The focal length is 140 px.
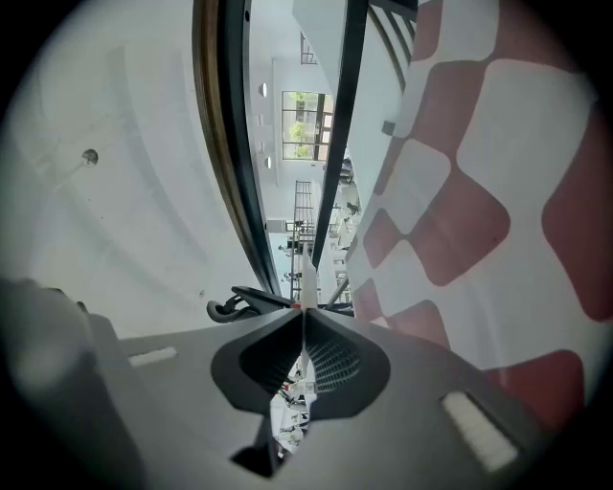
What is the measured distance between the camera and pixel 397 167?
0.15m

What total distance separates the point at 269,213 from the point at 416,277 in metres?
6.42

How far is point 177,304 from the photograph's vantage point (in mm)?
2481

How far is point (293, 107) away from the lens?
171.67 inches

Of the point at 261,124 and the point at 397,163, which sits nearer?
the point at 397,163

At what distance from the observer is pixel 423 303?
0.372 feet

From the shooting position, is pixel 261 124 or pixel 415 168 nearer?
pixel 415 168

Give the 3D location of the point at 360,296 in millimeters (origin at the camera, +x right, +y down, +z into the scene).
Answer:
(101, 103, 261)

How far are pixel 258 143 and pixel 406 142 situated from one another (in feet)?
20.47

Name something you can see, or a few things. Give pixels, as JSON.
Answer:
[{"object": "cloth", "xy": [461, 221]}]

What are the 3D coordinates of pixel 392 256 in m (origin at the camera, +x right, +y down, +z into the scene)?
(0.110, 0.017, 0.174)

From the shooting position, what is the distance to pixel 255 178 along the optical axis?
297 millimetres

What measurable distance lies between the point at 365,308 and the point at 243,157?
0.37 meters

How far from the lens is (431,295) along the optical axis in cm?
10.6

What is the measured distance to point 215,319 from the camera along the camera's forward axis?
41.8 centimetres

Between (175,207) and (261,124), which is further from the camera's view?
(261,124)

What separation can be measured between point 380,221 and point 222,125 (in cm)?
30.8

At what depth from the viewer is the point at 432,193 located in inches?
4.21
